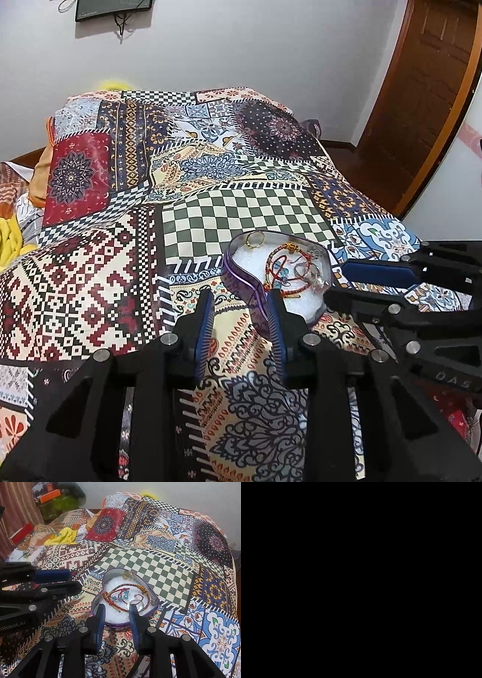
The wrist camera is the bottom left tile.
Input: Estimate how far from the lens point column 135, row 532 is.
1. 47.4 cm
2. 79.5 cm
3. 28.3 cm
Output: 1
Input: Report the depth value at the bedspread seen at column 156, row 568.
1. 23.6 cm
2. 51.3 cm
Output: 1
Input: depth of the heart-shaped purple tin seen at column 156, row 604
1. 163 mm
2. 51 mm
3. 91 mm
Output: 1
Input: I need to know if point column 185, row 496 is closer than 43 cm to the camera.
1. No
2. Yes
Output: 1
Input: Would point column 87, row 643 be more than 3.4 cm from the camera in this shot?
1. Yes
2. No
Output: 1
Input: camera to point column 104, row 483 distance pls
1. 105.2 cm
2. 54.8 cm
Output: 1
